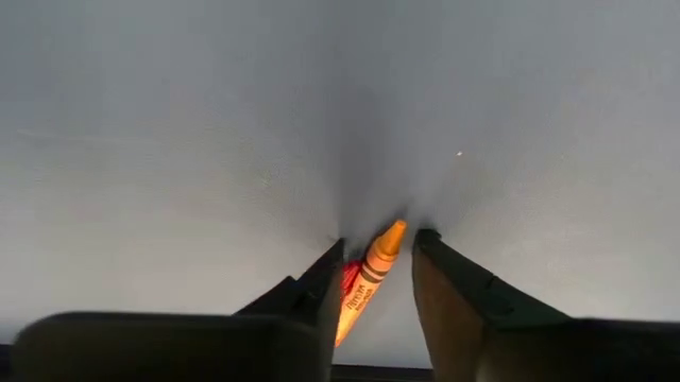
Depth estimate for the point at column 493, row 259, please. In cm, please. 11.0cm
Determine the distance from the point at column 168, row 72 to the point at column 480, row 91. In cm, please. 6.6cm
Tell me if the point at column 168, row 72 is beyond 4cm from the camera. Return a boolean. true
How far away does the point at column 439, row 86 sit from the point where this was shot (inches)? 2.9in
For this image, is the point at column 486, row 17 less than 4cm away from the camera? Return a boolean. false
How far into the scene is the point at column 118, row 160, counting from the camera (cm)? 8.4cm
